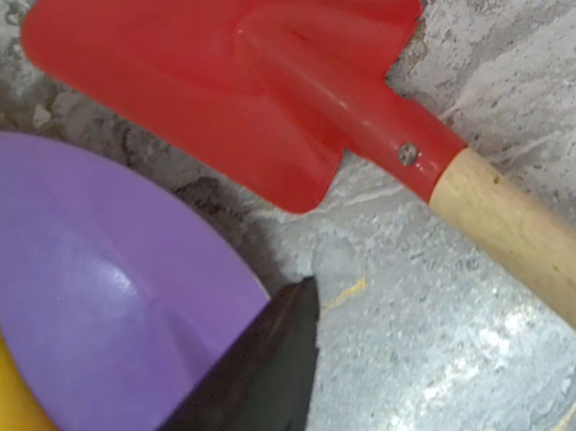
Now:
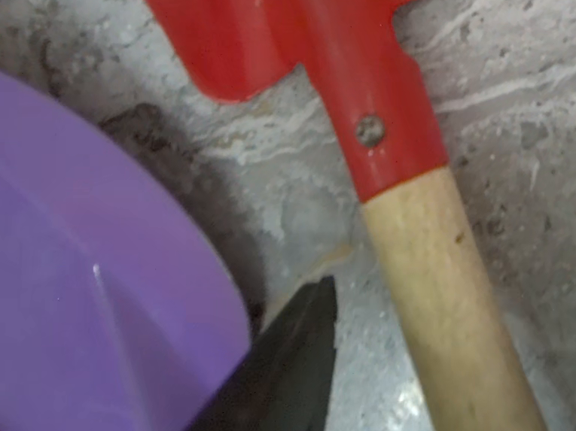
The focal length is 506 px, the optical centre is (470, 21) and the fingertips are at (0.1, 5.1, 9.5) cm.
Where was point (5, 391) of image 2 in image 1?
[84, 410]
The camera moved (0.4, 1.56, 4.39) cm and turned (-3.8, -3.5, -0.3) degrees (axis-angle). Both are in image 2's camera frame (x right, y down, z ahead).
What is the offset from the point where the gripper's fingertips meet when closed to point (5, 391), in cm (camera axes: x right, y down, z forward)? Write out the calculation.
Same point in image 1: (84, 410)
Lens distortion: small
With the camera's turn undone = (84, 410) rotated by (3.8, 3.5, 0.3) degrees = (145, 343)
Shift in x = 145 - 5 = 140 px
Pixels from centre = 145 - 470 = -325 px
Depth = (focal length * move right - pixels from centre * move ahead) / shift = (506 * 0.4 - (-325) * 4.39) / 140 = (202.4 - (-1426.75)) / 140 = 1629.15 / 140 = 11.6 cm
Right of the camera ~ -10.7 cm
Down from the camera ~ 8.0 cm
From the fingertips = (right, down, depth) - fingertips = (-10.7, 8.0, 11.6) - (0.1, 5.1, 9.5) = (-10.8, 2.9, 2.1) cm
Would the fingertips close on that exact spot? no
